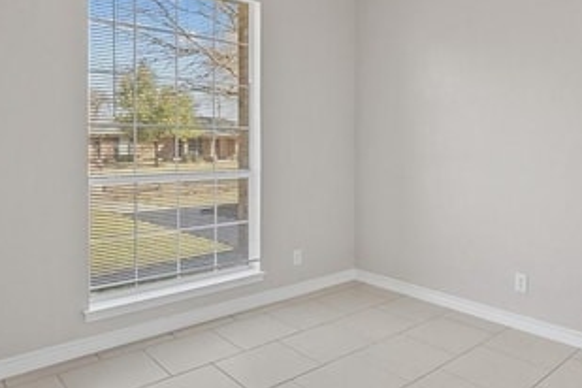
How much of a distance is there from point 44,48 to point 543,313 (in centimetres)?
339

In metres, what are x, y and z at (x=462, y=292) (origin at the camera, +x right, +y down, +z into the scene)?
(1.27, 0.71, 3.62)

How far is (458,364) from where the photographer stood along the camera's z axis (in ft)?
9.29

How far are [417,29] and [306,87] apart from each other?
1.01 meters

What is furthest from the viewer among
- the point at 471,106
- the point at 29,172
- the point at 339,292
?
the point at 339,292

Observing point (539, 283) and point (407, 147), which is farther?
point (407, 147)

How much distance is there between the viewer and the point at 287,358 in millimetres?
2990

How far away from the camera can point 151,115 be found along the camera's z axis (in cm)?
335

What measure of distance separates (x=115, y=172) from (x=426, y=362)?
7.20ft

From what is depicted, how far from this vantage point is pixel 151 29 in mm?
3277

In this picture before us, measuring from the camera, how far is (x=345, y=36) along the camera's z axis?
422 cm

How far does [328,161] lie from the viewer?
423 centimetres

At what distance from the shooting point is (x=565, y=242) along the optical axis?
296cm

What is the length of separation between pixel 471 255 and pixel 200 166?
205 cm

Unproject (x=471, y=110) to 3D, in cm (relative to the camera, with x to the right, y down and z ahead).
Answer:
(131, -61, 342)

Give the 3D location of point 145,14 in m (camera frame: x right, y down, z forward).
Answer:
(-0.93, -1.19, 3.25)

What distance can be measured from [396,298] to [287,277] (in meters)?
0.88

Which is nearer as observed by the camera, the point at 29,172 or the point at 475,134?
the point at 29,172

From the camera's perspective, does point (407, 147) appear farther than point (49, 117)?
Yes

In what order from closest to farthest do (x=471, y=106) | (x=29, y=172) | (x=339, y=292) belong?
1. (x=29, y=172)
2. (x=471, y=106)
3. (x=339, y=292)

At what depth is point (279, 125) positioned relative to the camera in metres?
3.89

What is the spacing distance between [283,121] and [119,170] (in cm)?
128

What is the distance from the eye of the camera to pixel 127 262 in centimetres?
333
